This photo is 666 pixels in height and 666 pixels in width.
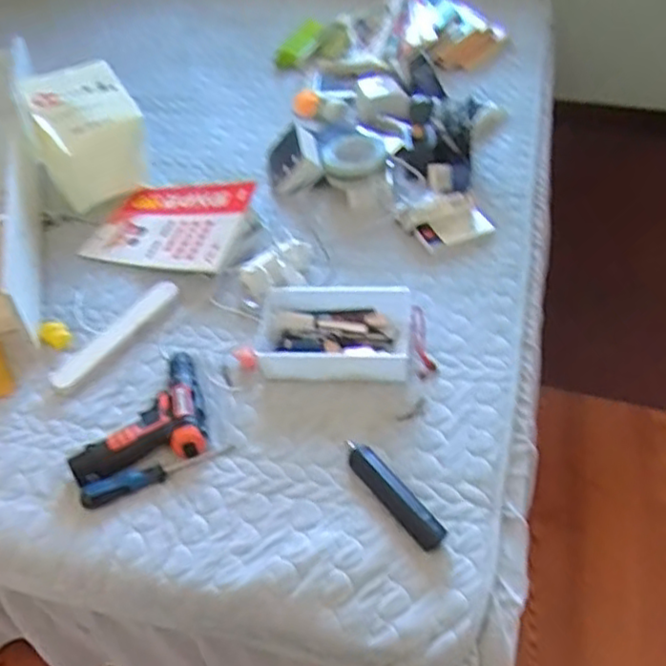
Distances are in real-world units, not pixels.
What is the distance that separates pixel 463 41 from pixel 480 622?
135.6 centimetres

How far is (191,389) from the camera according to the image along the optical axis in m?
0.940

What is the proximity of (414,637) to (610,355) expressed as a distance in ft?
4.148

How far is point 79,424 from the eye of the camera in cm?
94.5

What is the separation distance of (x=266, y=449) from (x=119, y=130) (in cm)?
69.7

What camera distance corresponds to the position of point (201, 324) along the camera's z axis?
107.4cm

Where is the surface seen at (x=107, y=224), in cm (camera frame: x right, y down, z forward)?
(-42.6, -20.5, 124.8)

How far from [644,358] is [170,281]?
49.77 inches

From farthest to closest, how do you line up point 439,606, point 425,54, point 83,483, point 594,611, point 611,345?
1. point 611,345
2. point 425,54
3. point 594,611
4. point 83,483
5. point 439,606

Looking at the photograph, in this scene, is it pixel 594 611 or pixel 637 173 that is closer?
pixel 594 611

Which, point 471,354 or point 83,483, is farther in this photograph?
point 471,354

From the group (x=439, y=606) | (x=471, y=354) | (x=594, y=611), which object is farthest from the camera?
(x=594, y=611)

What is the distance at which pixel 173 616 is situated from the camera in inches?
30.25

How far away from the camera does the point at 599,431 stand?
142.6 centimetres

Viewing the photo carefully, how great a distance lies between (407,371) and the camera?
95.8 cm

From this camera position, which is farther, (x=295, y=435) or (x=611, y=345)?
(x=611, y=345)

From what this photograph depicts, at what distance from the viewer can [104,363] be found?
1.013 m

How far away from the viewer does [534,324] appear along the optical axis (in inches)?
40.56

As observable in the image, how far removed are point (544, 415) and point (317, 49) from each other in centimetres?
105.2

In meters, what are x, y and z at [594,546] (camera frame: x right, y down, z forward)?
(0.491, 0.400, 1.239)

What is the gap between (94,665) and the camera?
3.390 feet

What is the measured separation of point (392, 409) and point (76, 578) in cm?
45.4

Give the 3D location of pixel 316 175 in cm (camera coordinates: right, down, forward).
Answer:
(-3.2, -30.5, 127.8)
